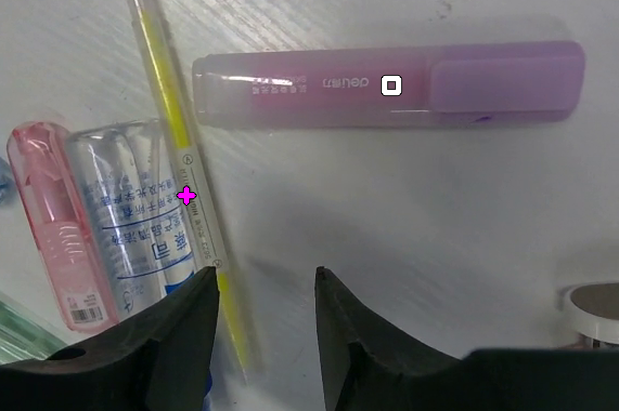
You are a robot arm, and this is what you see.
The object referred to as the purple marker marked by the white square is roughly 12 cm long.
